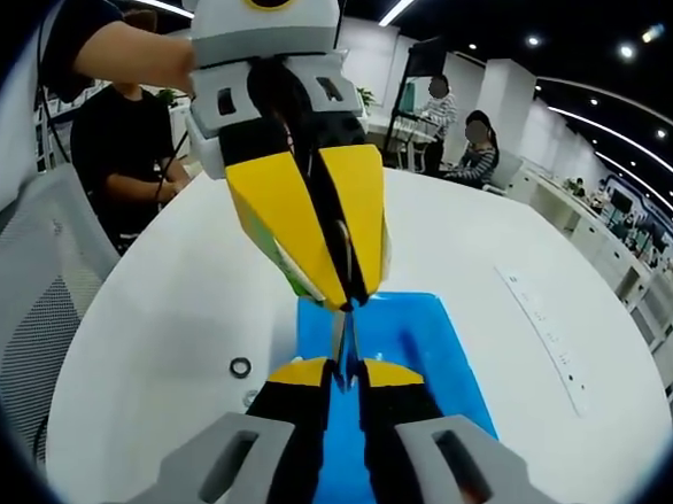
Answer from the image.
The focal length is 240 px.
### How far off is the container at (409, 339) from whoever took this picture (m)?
~0.216 m

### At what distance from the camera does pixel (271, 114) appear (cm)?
~7.9 cm

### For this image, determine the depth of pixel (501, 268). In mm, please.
~357 mm

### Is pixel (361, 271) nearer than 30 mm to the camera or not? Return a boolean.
False

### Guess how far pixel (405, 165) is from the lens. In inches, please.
~85.9 in

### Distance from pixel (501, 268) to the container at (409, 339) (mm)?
~268 mm

